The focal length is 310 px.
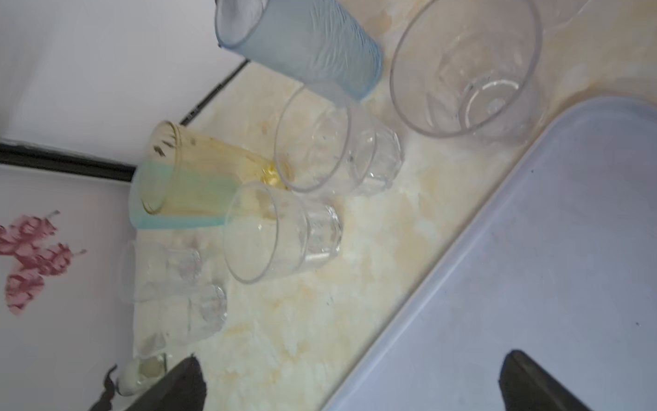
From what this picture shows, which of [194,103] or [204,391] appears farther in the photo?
[194,103]

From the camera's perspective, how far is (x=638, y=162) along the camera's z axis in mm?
168

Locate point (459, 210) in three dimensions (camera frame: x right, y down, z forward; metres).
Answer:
(0.104, 0.004, 0.240)

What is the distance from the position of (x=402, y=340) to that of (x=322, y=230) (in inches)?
4.46

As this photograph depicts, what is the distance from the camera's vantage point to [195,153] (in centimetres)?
29.3

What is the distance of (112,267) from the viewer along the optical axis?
2.451 feet

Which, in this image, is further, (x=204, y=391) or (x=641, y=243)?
(x=641, y=243)

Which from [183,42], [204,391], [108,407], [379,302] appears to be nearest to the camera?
[204,391]

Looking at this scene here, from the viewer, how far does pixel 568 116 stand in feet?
0.64

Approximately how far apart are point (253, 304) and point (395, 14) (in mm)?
358

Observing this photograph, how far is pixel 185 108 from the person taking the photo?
64.5 cm

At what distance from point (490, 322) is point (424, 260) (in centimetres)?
6.3

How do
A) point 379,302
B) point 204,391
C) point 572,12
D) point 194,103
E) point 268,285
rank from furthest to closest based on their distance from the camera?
1. point 194,103
2. point 268,285
3. point 379,302
4. point 572,12
5. point 204,391

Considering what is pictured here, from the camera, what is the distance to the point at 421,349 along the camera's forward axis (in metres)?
0.25

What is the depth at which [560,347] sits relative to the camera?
0.615 feet

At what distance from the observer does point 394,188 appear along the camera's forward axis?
0.29 metres

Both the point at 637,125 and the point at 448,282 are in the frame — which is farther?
the point at 448,282

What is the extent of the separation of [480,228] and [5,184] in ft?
2.83

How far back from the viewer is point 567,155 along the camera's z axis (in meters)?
0.19

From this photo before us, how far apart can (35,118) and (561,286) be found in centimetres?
83.0

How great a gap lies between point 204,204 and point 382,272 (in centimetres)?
18.1

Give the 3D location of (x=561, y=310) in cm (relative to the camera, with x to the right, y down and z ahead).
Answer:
(14.7, 6.2, 18.8)

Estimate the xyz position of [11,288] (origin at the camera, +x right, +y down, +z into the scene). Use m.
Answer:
(-0.582, 0.143, 0.629)
